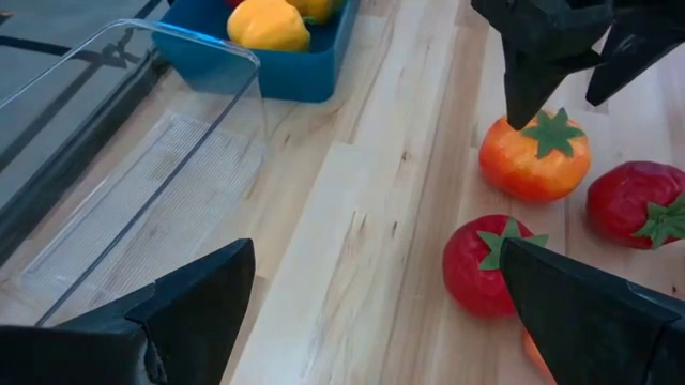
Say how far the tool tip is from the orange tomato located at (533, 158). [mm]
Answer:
206 mm
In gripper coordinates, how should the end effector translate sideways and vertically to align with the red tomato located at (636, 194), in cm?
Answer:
19.2 cm to the right and 2.5 cm down
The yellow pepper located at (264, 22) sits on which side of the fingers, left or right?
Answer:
Left
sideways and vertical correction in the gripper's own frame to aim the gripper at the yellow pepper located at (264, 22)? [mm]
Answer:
91 mm to the left and 100 mm up
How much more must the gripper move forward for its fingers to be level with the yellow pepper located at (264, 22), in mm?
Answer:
280 mm
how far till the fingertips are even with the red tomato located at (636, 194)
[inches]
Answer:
5.1 in
